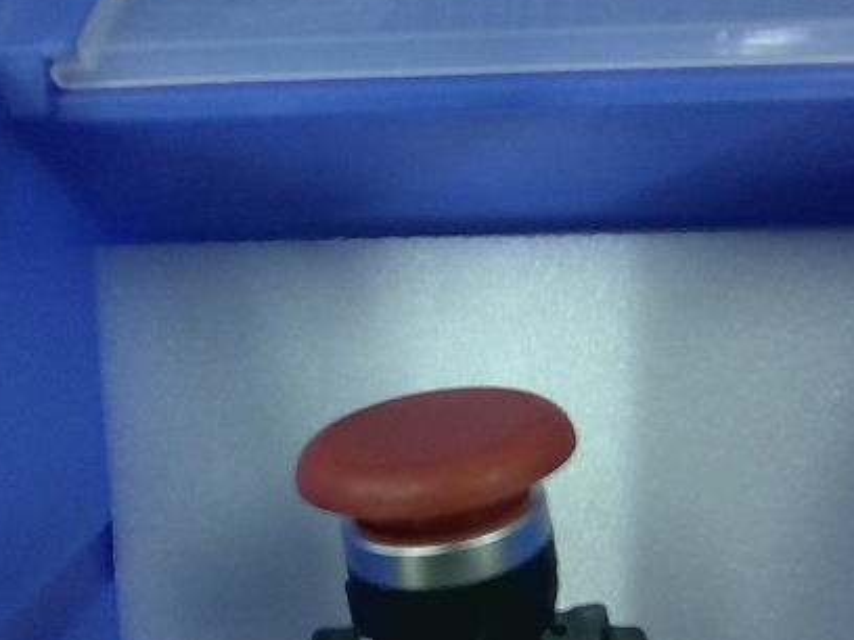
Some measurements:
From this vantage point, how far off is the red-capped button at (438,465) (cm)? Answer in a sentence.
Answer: From where the picture was taken, the red-capped button at (438,465) is about 13.9 centimeters away.
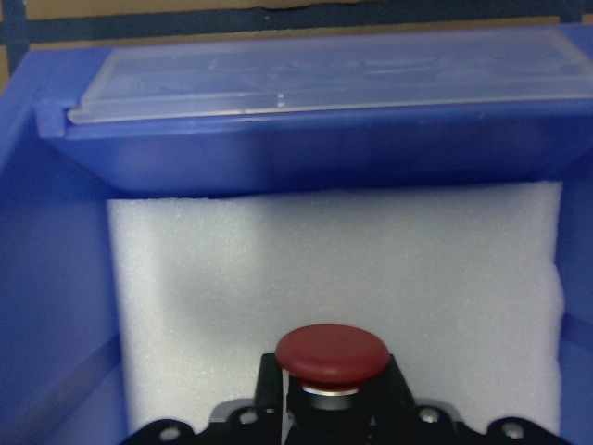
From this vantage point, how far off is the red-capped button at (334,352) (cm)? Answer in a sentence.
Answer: From where the picture was taken, the red-capped button at (334,352) is about 13.0 centimeters away.
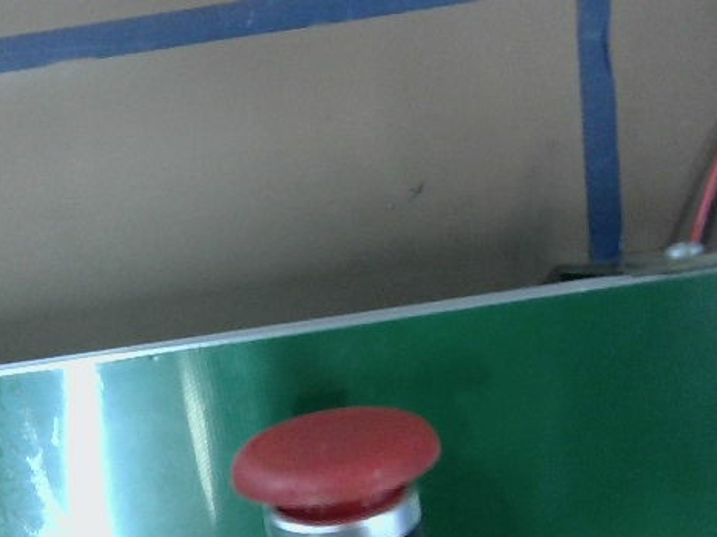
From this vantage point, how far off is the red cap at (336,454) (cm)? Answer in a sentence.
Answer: From where the picture was taken, the red cap at (336,454) is about 14.3 centimeters away.
